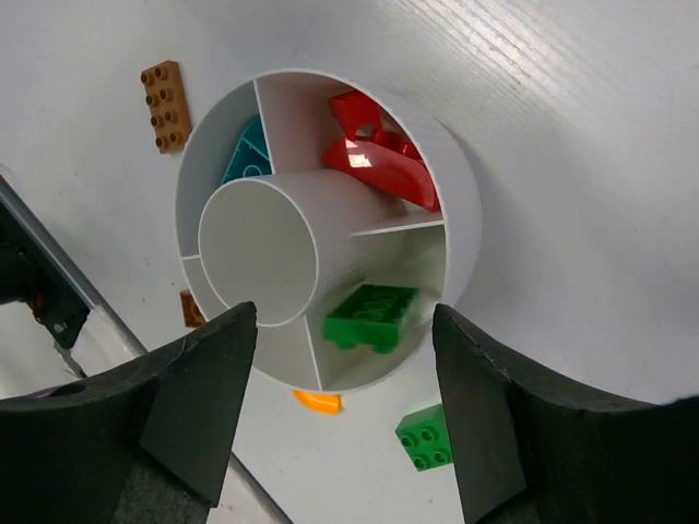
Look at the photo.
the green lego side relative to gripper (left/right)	Right.
